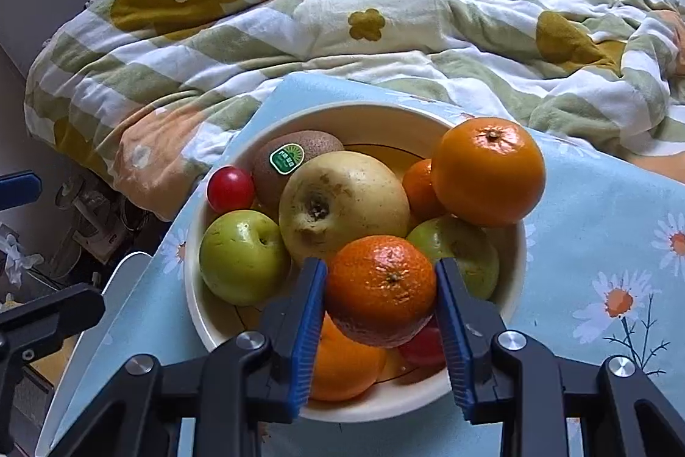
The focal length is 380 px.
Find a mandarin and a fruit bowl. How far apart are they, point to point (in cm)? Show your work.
Mandarin: at (381, 288), depth: about 10.3 cm
Fruit bowl: at (516, 247), depth: about 18.7 cm
Gap in the image plane: about 7.3 cm
Depth gap = 18.7 - 10.3 = 8.4 cm
Straight-line distance = sqrt(gap in the image plane^2 + depth gap^2) = sqrt(7.3^2 + 8.4^2) = 11.1 cm
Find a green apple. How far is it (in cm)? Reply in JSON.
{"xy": [244, 257], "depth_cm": 18.1}
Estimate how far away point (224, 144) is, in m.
0.54
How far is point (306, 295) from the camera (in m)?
0.10
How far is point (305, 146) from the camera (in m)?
0.23
